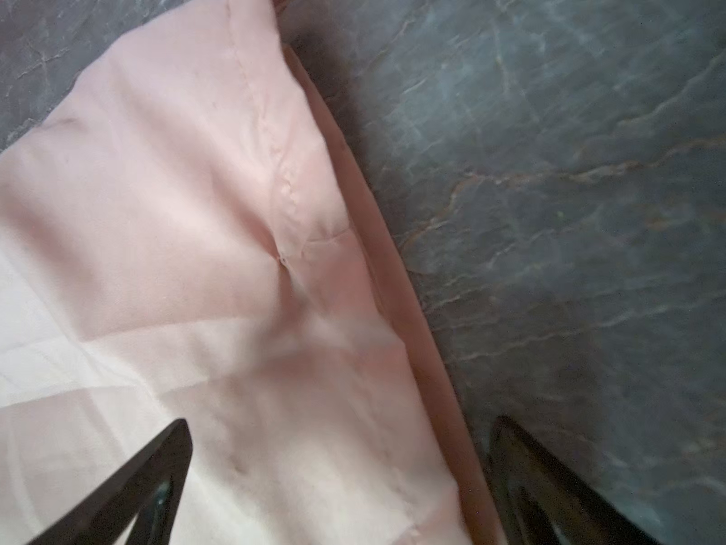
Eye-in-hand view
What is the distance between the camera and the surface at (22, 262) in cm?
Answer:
The camera is 11.3 cm from the surface at (22, 262).
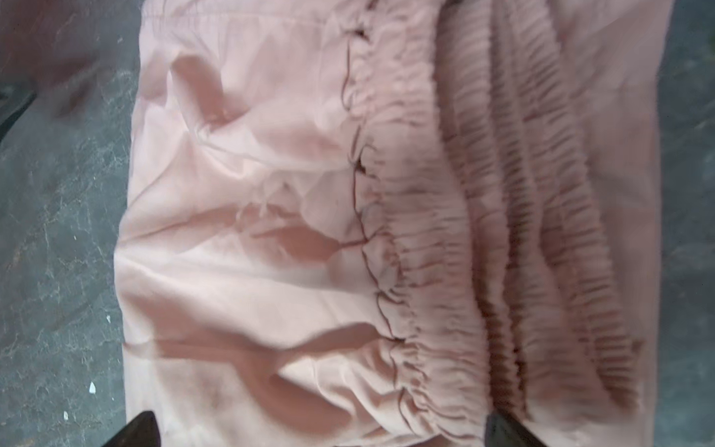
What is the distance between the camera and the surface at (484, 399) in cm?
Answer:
The camera is 11.5 cm from the surface at (484, 399).
